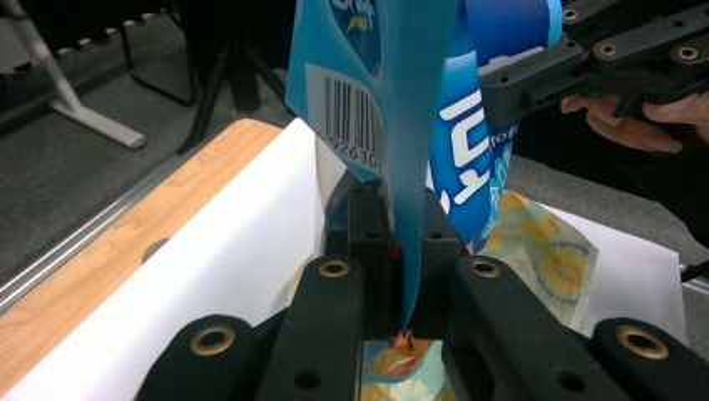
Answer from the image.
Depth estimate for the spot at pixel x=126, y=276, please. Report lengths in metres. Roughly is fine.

I'd say 0.38m.

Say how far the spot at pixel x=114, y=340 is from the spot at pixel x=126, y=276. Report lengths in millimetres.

I'd say 82mm.

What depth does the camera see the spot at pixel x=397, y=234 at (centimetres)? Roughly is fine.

The spot at pixel x=397, y=234 sits about 8cm away.

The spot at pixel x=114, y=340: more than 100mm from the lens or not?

Yes

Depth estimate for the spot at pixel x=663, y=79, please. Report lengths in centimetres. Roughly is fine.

Its depth is about 12cm.

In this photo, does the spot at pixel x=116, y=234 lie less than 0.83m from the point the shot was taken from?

Yes

